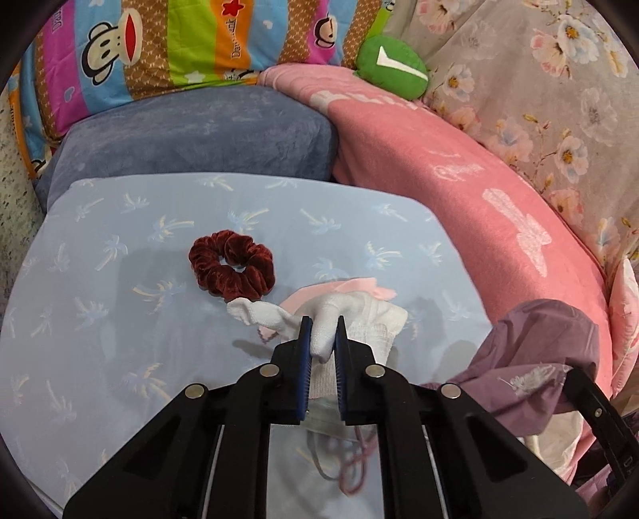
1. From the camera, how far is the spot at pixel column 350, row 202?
Somewhere near 0.347m.
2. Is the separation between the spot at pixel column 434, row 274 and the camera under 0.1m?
No.
